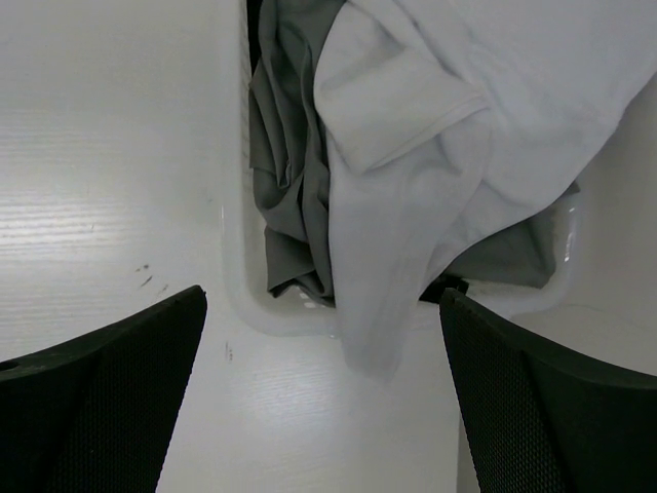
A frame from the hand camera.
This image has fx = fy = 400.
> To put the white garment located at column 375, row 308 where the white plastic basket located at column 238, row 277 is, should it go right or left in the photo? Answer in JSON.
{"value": "left"}
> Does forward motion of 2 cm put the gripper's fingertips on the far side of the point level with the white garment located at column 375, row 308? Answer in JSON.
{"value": false}
